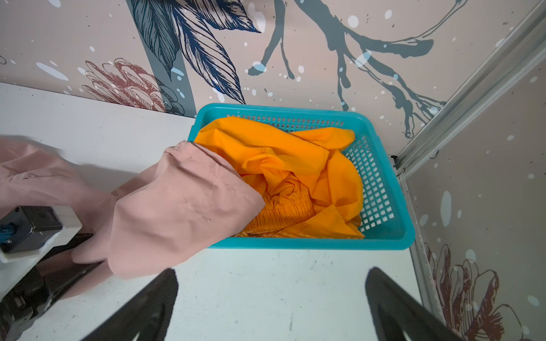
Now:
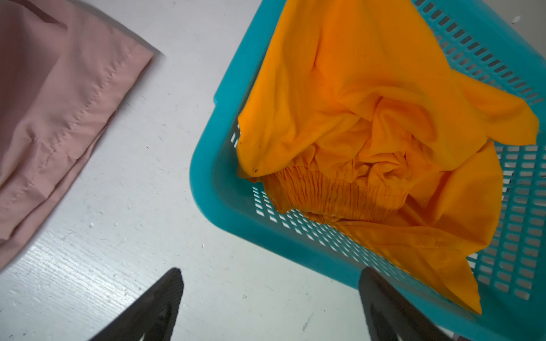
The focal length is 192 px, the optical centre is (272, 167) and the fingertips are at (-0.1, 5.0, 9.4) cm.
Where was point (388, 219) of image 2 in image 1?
[306, 218]
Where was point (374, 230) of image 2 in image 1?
[293, 228]
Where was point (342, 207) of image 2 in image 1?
[271, 225]
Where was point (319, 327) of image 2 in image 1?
[301, 321]
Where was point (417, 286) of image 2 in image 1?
[322, 240]
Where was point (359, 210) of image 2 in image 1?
[284, 222]
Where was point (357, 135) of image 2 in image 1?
[260, 182]
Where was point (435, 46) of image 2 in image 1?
[273, 130]
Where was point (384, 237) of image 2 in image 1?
[299, 228]
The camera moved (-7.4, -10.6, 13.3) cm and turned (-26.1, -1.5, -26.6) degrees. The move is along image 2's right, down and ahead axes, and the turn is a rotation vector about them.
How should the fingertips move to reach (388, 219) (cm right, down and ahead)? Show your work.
Same point in image 1: (306, 218)
Lens distortion: small
Corrected for the turn = (306, 218) rotated by (26.1, 1.5, 26.6) degrees = (304, 143)
Shift in x = 304 - 388 = -84 px
Pixels from centre = 304 - 272 = 32 px
Depth = (focal length * move right - pixels from centre * move ahead) / shift = (192 * (-7.4) - 32 * 13.3) / (-84) = (-1420.8 - 425.6) / (-84) = -1846.4 / (-84) = 22.0 cm
Right of the camera ~ 13.3 cm
Down from the camera ~ 5.7 cm
From the fingertips = (right, down, depth) - fingertips = (13.3, 5.7, 22.0) - (-0.1, 5.0, 9.4) = (13.4, 0.7, 12.6) cm
Between the fingers? no
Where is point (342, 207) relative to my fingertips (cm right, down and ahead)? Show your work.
Same point in image 1: (271, 225)
Lens distortion: small
Corrected for the turn = (271, 225) rotated by (26.1, 1.5, 26.6) degrees = (271, 133)
Shift in y = 133 - 207 = -74 px
Pixels from centre = 133 - 167 = -34 px
Depth = (focal length * move down - pixels from centre * move ahead) / shift = (192 * (-10.6) - (-34) * 13.3) / (-74) = (-2035.2 - (-452.2)) / (-74) = -1583 / (-74) = 21.4 cm
Right of the camera ~ 7.9 cm
Down from the camera ~ 4.2 cm
From the fingertips = (right, down, depth) - fingertips = (7.9, 4.2, 21.4) - (-0.1, 5.0, 9.4) = (8.0, -0.8, 12.0) cm
Between the fingers? no
